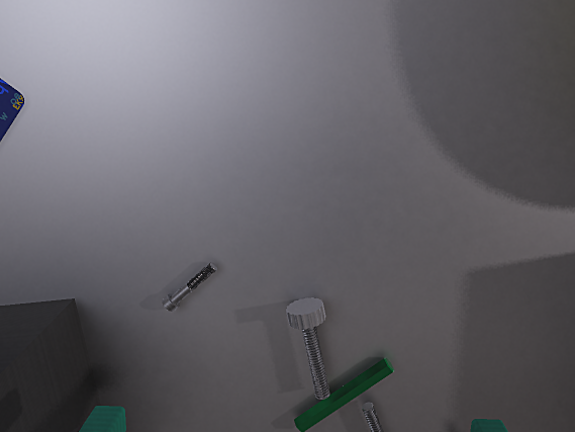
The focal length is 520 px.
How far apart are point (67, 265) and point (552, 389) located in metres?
0.20

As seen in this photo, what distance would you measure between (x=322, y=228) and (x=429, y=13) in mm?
83

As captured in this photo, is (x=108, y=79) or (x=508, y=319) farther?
(x=508, y=319)

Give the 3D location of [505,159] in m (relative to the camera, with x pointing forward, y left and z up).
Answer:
(0.188, -0.079, 0.021)

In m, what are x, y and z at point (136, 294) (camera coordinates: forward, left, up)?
(0.205, 0.059, -0.031)

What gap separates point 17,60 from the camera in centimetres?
18.3

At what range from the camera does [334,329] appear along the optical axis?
8.17 inches

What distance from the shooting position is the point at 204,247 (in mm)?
200

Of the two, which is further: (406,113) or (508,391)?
(508,391)

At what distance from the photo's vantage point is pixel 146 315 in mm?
208

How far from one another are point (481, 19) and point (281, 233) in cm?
10.2

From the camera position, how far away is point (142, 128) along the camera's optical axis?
18.8cm

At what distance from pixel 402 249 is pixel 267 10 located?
0.10m

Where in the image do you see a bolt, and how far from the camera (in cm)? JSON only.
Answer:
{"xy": [307, 321], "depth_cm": 19.2}

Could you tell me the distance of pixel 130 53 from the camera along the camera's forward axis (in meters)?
0.18

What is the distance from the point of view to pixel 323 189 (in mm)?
192

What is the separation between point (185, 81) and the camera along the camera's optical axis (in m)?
0.18

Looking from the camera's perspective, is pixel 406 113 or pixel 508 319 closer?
pixel 406 113
